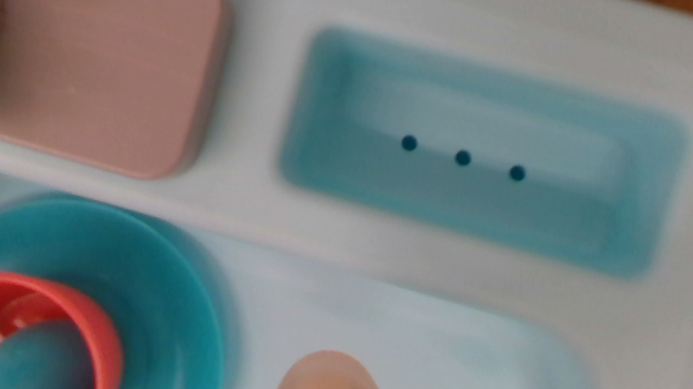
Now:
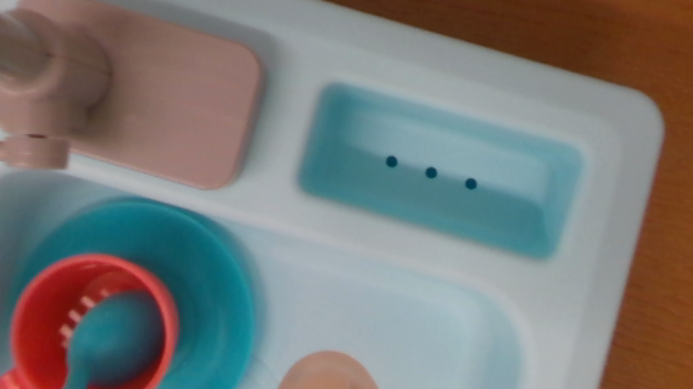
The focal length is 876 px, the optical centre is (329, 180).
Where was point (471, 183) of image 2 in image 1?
[518, 173]
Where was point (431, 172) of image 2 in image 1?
[463, 157]
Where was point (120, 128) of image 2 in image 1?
[17, 89]
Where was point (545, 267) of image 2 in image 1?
[632, 287]
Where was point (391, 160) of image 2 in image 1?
[408, 141]
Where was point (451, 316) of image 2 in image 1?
[489, 350]
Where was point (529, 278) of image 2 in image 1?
[611, 306]
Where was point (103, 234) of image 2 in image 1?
[21, 242]
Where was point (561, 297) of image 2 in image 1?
[658, 333]
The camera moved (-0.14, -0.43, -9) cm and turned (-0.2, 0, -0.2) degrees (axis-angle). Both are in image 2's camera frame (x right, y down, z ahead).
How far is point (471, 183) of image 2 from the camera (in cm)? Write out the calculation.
Same point in image 1: (518, 173)
Lens distortion: small
Without the rotation = (518, 173) rotated by (0.2, 0, 0.2) degrees = (518, 171)
Shift in x = 518 - 471 = 47 px
Pixels from centre = 518 - 329 = 189 px
Depth = (focal length · move right - pixels from centre · move ahead) / shift = (876 · (-0.14) - 189 · (-9)) / 47 = (-122.64 - (-1701)) / 47 = 1578.36 / 47 = 33.6 cm
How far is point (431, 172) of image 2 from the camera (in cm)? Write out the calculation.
Same point in image 1: (463, 157)
Lens distortion: small
Without the rotation = (463, 157) rotated by (0.2, 0, 0.2) degrees = (463, 154)
Shift in x = 463 - 431 = 32 px
Pixels from centre = 463 - 329 = 134 px
Depth = (focal length · move right - pixels from centre · move ahead) / shift = (876 · (-0.14) - 134 · (-9)) / 32 = (-122.64 - (-1206)) / 32 = 1083.36 / 32 = 33.9 cm
